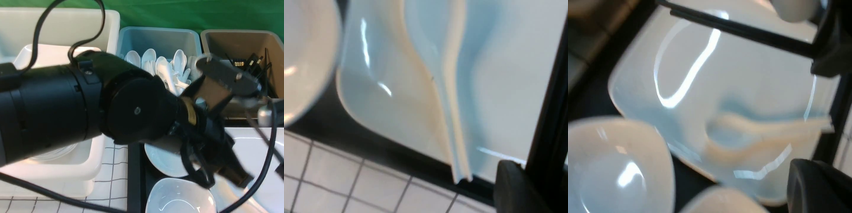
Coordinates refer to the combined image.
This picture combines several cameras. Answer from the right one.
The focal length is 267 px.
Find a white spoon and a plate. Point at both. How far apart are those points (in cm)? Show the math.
White spoon: at (755, 139), depth: about 30.7 cm
Plate: at (702, 73), depth: about 32.4 cm
Difference across the image: about 9.9 cm
Depth difference = 32.4 - 30.7 = 1.7 cm
Total distance = sqrt(difference across the image^2 + depth difference^2) = sqrt(9.9^2 + 1.7^2) = 10.0 cm
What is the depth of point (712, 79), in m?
0.324
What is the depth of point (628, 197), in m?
0.272
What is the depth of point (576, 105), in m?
0.293
